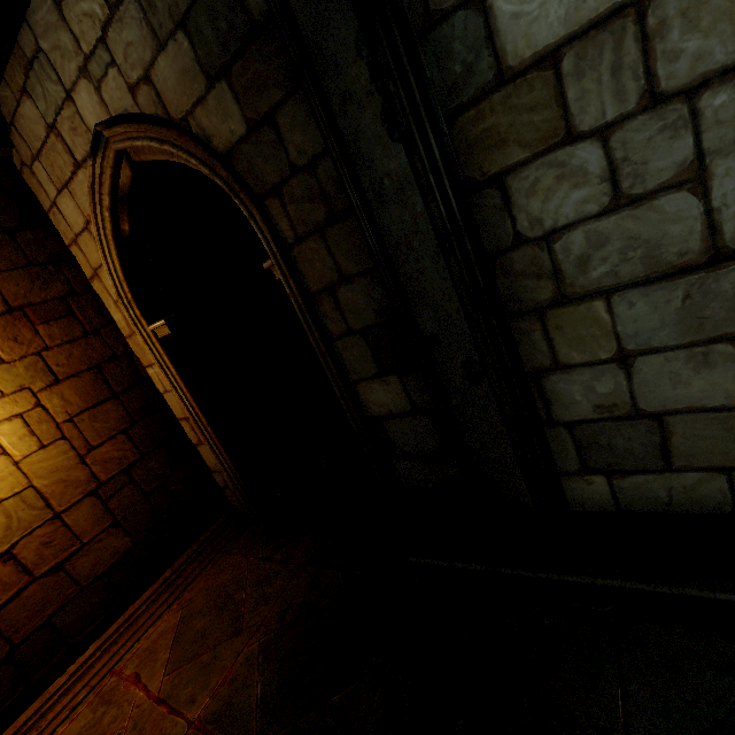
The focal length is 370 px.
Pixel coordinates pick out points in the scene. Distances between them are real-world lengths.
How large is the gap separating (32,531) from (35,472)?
492 millimetres

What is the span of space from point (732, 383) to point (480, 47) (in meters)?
1.98

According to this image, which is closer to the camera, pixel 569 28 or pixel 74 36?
pixel 569 28

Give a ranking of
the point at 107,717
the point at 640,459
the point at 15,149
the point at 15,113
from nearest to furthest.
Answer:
the point at 640,459, the point at 107,717, the point at 15,113, the point at 15,149

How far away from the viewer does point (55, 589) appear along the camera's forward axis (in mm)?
3221

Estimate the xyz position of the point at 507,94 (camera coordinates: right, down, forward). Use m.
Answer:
(0.64, -1.26, 1.69)

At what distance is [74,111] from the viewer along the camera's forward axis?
9.57 feet

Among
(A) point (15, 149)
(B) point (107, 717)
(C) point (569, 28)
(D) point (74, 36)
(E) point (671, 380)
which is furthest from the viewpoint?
(A) point (15, 149)

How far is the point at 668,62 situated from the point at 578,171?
437 millimetres

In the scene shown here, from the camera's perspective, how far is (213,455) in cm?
423

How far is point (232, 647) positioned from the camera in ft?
9.57

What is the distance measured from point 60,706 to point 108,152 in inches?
177

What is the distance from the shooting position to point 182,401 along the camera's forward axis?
4039mm

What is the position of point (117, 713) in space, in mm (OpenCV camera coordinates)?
(-1900, 2633, 2795)

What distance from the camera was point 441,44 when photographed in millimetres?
1723

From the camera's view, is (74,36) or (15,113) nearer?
(74,36)

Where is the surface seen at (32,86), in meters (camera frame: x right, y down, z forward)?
(-2.74, -2.30, 3.01)

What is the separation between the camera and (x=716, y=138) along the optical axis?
1465 mm

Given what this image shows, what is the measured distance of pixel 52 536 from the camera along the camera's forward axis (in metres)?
3.27

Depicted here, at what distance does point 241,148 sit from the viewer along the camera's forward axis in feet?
7.84

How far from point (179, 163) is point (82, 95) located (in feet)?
7.83

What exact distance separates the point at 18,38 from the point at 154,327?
2383mm

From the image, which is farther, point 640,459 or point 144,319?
point 144,319
